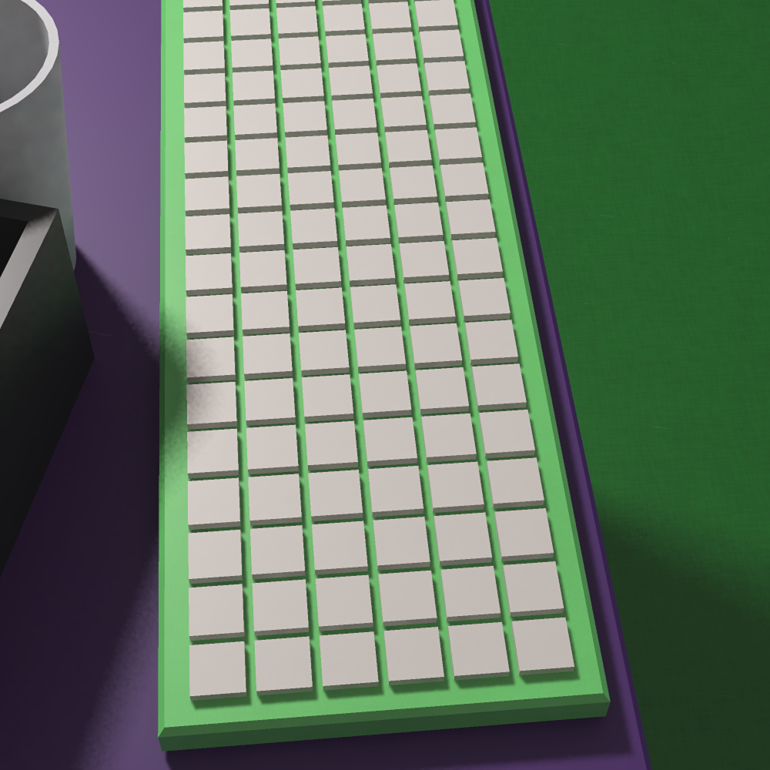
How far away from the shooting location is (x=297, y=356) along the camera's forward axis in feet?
1.611

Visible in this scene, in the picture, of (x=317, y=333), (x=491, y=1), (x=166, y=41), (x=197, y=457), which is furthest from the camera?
(x=491, y=1)

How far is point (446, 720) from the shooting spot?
420mm

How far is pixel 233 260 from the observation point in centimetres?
51.6

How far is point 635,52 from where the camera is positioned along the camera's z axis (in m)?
1.847

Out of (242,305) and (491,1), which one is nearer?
(242,305)

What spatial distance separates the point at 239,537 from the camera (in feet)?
1.461

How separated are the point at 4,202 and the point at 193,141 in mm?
118

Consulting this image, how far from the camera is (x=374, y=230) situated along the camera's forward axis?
522 mm

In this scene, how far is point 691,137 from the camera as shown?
5.761 feet

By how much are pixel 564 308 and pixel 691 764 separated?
1.731 feet

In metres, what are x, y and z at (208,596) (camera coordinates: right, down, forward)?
(-0.053, 0.063, 0.433)

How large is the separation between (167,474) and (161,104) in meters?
0.174

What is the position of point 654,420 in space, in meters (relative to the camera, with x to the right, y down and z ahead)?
(0.280, 0.037, 1.504)

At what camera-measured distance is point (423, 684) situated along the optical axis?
1.378 feet

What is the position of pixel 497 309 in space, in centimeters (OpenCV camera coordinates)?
(3.9, -2.6, 50.1)

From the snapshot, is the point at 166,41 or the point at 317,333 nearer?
the point at 317,333

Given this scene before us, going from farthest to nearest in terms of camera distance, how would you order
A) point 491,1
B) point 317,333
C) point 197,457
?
point 491,1
point 317,333
point 197,457

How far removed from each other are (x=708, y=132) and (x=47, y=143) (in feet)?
4.621

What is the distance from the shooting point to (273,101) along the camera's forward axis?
0.564 meters

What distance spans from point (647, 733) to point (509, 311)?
2.915 feet

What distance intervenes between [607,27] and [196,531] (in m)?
1.553

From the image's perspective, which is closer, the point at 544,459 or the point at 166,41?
the point at 544,459
